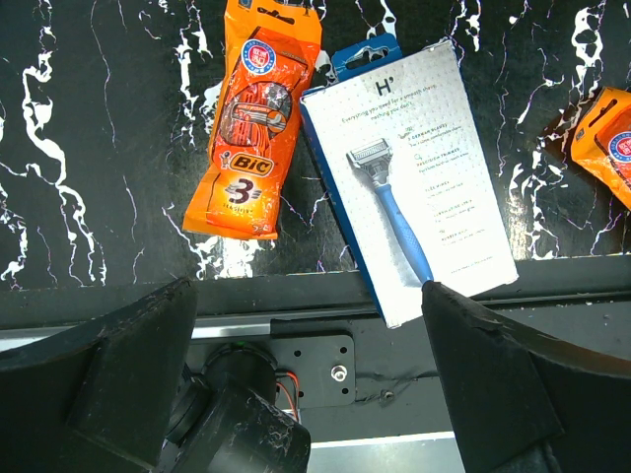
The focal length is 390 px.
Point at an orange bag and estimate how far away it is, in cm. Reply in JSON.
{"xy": [272, 36], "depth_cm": 27.7}
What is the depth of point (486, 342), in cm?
9.8
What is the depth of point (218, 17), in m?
0.288
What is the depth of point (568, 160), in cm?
32.1
